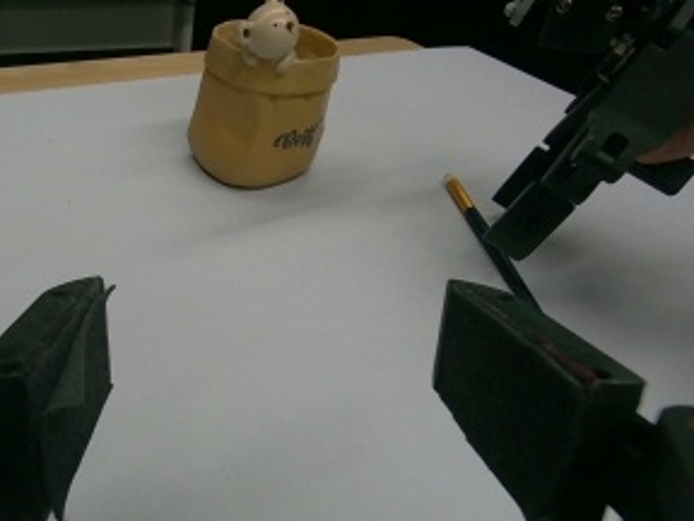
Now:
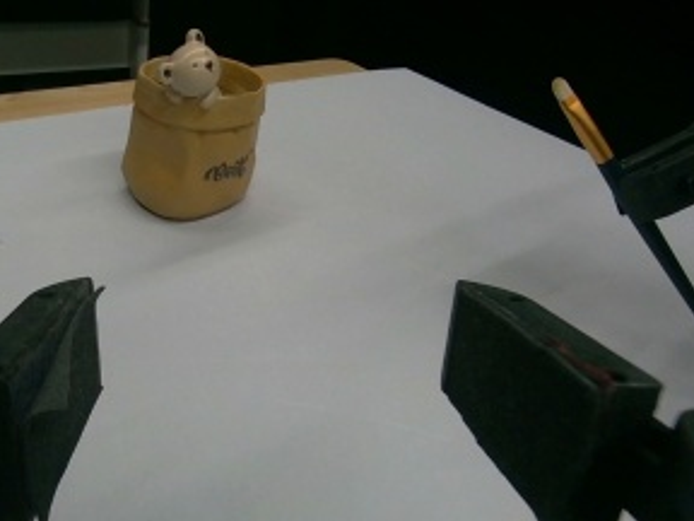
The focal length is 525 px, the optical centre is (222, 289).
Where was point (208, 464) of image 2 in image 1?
[282, 425]
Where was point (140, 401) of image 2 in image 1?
[213, 361]
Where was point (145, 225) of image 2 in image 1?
[210, 192]
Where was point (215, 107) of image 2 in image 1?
[290, 71]
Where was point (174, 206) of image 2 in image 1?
[241, 173]
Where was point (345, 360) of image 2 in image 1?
[417, 333]
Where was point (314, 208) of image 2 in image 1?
[379, 182]
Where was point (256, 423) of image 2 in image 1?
[329, 388]
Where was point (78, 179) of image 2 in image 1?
[142, 145]
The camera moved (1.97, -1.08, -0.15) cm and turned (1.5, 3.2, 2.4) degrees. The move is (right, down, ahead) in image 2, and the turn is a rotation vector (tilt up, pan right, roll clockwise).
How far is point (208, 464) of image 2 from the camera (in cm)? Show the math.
Same point in image 1: (282, 425)
Lens distortion: small
With the camera's turn undone = (282, 425) rotated by (-1.5, -3.2, -2.4) degrees = (259, 437)
Parallax in x = 259 - 208 = 51 px
Pixels from centre = 259 - 222 = 37 px
Depth = (focal length * move right - pixels from centre * move ahead) / parallax = (525 * 1.97 - 37 * (-0.15)) / 51 = (1034.25 - (-5.55)) / 51 = 1039.8 / 51 = 20.4 cm
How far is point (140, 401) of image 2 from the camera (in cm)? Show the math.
Same point in image 1: (213, 361)
Lens distortion: small
With the camera's turn undone = (213, 361) rotated by (-1.5, -3.2, -2.4) degrees = (187, 376)
Parallax in x = 187 - 140 = 47 px
Pixels from centre = 187 - 222 = -35 px
Depth = (focal length * move right - pixels from centre * move ahead) / parallax = (525 * 1.97 - (-35) * (-0.15)) / 47 = (1034.25 - 5.25) / 47 = 1029 / 47 = 21.9 cm
